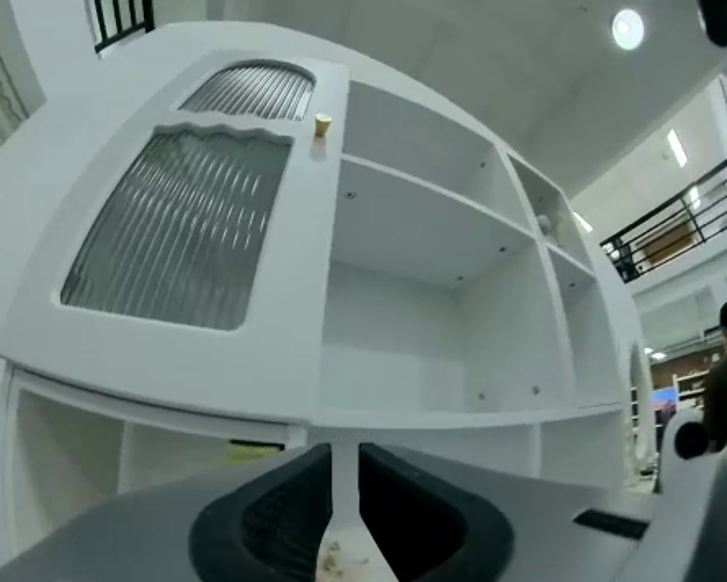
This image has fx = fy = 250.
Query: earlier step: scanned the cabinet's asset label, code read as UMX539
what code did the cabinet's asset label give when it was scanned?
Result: the asset label read UMX539.
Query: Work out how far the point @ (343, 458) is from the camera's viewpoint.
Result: 0.378 m
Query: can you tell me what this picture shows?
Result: a wide-angle view from a gripper looking up at a white cabinet with a ribbed glass door and mostly empty open shelves.
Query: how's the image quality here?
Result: a bit soft, with fisheye distortion
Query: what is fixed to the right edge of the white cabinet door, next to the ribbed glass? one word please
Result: knob
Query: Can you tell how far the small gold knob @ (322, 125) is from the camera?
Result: 0.289 m
